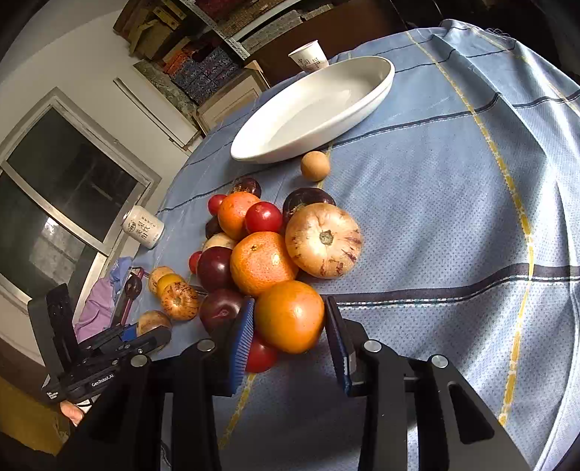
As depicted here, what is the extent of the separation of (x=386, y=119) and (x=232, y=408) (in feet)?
0.943

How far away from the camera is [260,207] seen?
171mm

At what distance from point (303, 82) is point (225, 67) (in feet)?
4.255

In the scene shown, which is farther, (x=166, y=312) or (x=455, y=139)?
(x=166, y=312)

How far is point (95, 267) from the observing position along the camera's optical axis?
98.6cm

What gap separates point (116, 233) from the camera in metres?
1.124

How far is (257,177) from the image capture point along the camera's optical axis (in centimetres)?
28.7

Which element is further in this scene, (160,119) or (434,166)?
(160,119)

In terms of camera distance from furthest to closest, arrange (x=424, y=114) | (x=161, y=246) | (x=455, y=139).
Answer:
(x=161, y=246) → (x=424, y=114) → (x=455, y=139)

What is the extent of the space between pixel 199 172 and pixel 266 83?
1004 millimetres

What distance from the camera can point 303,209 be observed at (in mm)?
137

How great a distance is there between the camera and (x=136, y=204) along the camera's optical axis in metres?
1.255

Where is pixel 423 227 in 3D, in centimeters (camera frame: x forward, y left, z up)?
(12.5, -8.2, 0.6)

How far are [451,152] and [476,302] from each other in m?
0.116

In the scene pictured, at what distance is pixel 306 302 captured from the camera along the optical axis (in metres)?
0.107

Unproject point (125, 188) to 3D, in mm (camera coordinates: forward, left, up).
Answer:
(1215, 1085, 321)

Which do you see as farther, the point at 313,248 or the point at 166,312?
the point at 166,312

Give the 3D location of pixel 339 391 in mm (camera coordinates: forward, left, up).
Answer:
(96, -25, -80)

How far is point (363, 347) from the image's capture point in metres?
0.073

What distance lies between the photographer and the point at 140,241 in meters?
0.403

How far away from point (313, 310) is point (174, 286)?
15.8 cm

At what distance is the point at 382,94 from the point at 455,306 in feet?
0.664

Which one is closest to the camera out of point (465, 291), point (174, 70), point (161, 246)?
point (465, 291)
